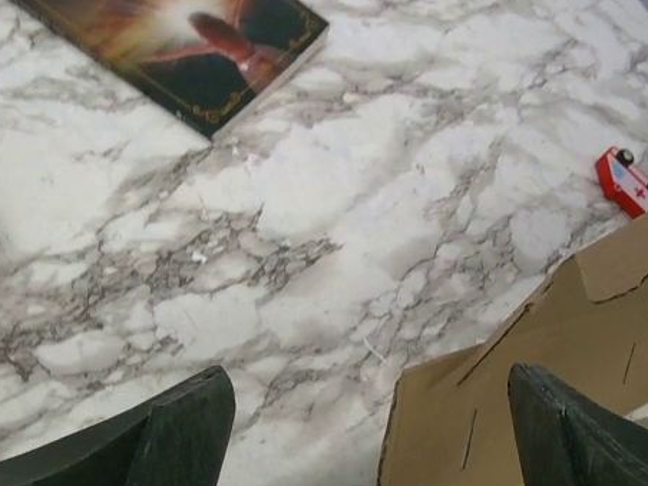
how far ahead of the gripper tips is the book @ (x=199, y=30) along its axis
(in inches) about 12.7 inches
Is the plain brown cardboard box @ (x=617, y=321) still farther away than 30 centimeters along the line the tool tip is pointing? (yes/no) no
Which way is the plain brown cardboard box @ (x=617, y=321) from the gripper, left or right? right
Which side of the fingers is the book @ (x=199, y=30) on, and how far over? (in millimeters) left: 130 millimeters
